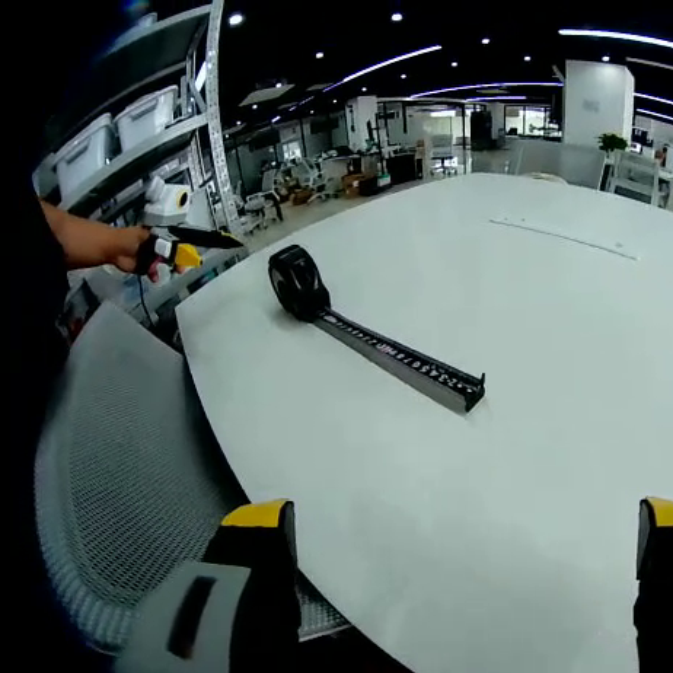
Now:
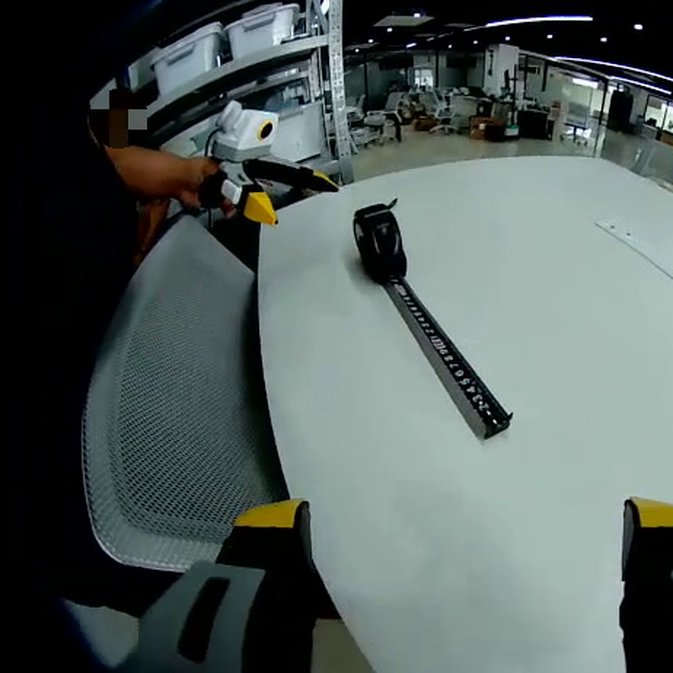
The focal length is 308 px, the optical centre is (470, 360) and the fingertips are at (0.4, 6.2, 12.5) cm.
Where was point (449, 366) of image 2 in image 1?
[404, 362]
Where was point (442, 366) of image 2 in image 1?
[396, 365]
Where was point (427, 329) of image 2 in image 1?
[369, 341]
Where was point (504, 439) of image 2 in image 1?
[485, 406]
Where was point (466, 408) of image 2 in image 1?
[435, 390]
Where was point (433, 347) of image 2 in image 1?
[381, 353]
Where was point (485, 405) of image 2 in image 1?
[454, 380]
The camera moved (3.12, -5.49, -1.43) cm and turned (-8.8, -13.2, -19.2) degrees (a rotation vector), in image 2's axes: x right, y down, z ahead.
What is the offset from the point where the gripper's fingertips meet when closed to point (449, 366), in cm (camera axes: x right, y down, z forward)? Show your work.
Same point in image 1: (404, 362)
Lens distortion: small
With the camera's turn undone = (404, 362) rotated by (8.8, 13.2, 19.2) degrees = (485, 305)
Disparity in y = 305 − 366 = -61 px
Pixels from centre = 305 − 360 = -55 px
Depth = (focal length × move down − pixels from centre × move ahead) ÷ disparity = (308 × (-5.49) − (-55) × (-1.43)) ÷ (-61) = (-1690.92 − 78.65) ÷ (-61) = -1769.57 ÷ (-61) = 29.0 cm
Right of the camera = (x − centre x) × depth ÷ focal length = (449 − 470) × 29.0 ÷ 308 = -2.0 cm
Down from the camera = (y − centre y) × depth ÷ focal length = (366 − 360) × 29.0 ÷ 308 = 0.6 cm
From the fingertips = (right, down, depth) − fingertips = (-2.0, 0.6, 29.0) − (0.4, 6.2, 12.5) = (-2.4, -5.6, 16.5) cm
Between the fingers? no
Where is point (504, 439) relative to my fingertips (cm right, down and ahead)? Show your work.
Same point in image 1: (485, 406)
Lens distortion: small
With the camera's turn undone = (485, 406) rotated by (8.8, 13.2, 19.2) degrees = (548, 374)
Disparity in y = 374 − 439 = -65 px
Pixels from centre = 374 − 360 = 14 px
Depth = (focal length × move down − pixels from centre × move ahead) ÷ disparity = (308 × (-5.49) − 14 × (-1.43)) ÷ (-65) = (-1690.92 − (-20.02)) ÷ (-65) = -1670.9 ÷ (-65) = 25.7 cm
Right of the camera ≈ 2.9 cm
Down from the camera ≈ 6.8 cm
From the fingertips = (right, down, depth) − fingertips = (2.9, 6.8, 25.7) − (0.4, 6.2, 12.5) = (2.5, 0.6, 13.2) cm
Between the fingers? no
